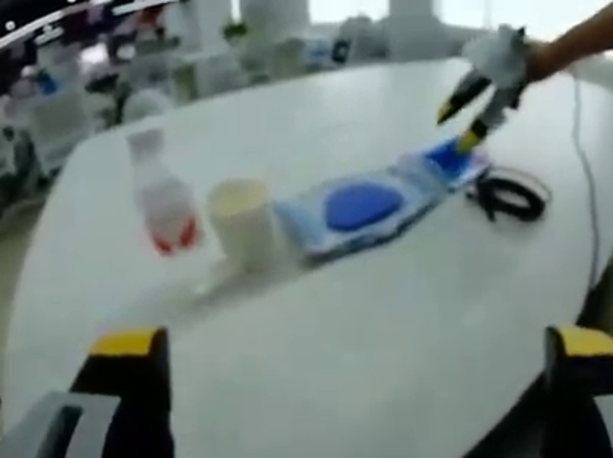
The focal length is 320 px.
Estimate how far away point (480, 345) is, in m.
0.241
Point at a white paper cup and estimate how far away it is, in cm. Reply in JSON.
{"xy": [238, 204], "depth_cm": 30.4}
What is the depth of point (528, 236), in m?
0.359
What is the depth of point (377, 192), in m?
0.436
